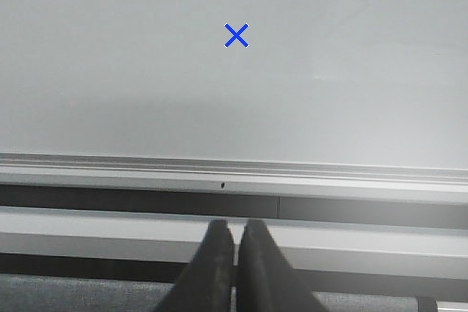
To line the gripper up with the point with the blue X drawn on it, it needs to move 0.2 cm right.
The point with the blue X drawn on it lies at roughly 20.6 cm from the camera.
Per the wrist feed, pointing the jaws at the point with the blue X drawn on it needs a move up.
